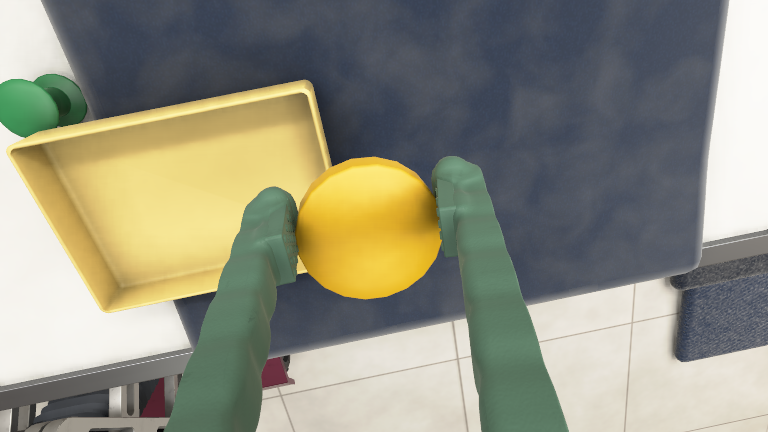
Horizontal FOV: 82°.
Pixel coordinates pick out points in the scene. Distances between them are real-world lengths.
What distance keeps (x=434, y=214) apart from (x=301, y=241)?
5.0cm

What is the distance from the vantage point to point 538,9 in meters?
0.322

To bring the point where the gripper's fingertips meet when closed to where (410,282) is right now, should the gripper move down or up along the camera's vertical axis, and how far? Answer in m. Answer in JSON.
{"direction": "down", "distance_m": 0.031}

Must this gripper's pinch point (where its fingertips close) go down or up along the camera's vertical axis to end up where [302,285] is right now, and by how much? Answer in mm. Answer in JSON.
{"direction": "down", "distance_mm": 67}

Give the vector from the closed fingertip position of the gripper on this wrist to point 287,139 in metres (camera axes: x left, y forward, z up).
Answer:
(0.066, 0.159, 0.053)

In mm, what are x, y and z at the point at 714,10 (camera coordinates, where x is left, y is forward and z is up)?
(-251, 335, 156)

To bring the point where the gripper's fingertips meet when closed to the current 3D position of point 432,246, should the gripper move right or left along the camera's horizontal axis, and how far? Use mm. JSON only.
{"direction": "right", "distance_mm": 26}

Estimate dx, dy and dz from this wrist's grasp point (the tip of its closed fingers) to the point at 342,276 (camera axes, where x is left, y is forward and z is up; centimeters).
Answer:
(0.8, -0.7, -2.8)

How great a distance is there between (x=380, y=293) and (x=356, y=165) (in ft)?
0.172

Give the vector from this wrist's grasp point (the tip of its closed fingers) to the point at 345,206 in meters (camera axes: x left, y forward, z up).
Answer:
(0.006, -0.018, -0.002)

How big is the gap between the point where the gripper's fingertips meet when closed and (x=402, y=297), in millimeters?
245

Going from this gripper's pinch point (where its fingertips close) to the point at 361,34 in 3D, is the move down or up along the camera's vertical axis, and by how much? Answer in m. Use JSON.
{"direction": "up", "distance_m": 0.126}

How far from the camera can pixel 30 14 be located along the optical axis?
32.3 cm

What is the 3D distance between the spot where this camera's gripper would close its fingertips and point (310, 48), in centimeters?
19.1

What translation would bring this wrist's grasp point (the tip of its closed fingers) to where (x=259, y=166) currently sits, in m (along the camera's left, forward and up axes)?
(0.089, 0.166, 0.033)

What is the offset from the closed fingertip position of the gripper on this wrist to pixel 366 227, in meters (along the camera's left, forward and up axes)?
(-0.001, -0.014, -0.009)

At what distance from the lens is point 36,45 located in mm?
331

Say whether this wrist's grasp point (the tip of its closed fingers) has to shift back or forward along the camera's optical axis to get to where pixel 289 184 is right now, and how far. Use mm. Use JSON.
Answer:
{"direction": "forward", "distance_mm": 175}

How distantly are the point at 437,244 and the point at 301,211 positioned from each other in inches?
2.08

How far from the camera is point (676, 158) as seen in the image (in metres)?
0.381
